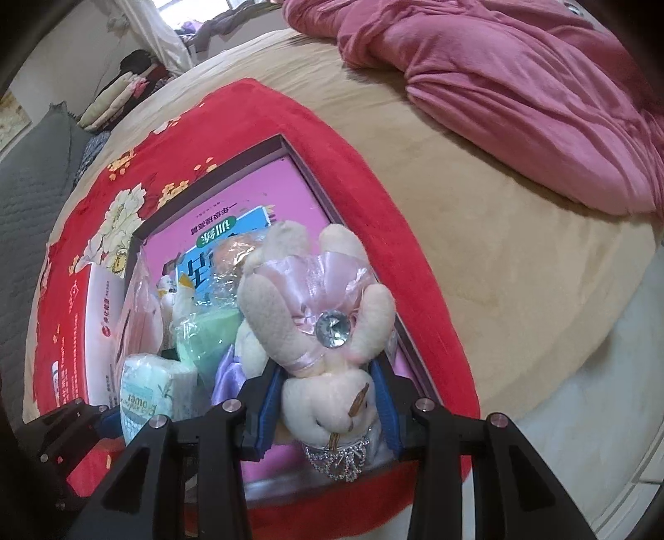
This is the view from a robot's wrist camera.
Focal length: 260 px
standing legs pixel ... no standing legs in view
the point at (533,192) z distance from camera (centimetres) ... 18.2
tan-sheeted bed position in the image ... (477,232)
